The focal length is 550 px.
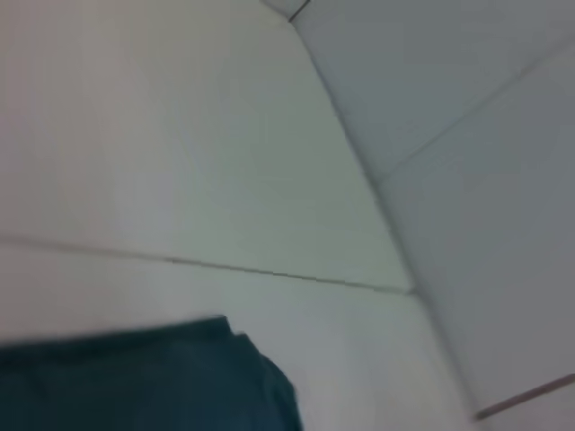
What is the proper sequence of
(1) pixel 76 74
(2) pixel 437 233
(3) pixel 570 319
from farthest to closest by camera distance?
(2) pixel 437 233 → (3) pixel 570 319 → (1) pixel 76 74

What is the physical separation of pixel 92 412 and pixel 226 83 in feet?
1.64

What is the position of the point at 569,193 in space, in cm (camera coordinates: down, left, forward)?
(-3.3, -37.1, 71.5)

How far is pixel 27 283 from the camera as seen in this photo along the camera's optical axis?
34.6 centimetres

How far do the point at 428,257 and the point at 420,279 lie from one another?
0.04m

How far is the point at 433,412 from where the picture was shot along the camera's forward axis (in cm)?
72.6

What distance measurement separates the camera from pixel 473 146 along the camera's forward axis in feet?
2.65

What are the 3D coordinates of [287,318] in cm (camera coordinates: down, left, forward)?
(10.1, -0.5, 55.6)

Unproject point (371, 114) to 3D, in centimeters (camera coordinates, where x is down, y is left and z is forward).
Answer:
(-17.8, -15.3, 93.3)

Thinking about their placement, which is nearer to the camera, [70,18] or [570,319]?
[70,18]

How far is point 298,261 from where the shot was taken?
0.63 metres

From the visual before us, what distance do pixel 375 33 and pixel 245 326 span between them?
0.64 m

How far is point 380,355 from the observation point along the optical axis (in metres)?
0.68

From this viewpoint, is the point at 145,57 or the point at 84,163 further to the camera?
the point at 145,57

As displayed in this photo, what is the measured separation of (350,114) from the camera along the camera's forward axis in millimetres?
962

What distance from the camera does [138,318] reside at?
0.40m

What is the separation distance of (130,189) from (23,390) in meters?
0.20

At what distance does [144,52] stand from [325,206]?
318 millimetres

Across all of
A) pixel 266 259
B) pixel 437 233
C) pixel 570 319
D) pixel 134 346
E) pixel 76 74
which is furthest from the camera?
pixel 437 233

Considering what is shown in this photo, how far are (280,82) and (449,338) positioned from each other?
0.47m

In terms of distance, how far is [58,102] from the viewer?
1.501 feet

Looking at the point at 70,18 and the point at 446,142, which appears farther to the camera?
the point at 446,142

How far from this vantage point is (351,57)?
38.38 inches
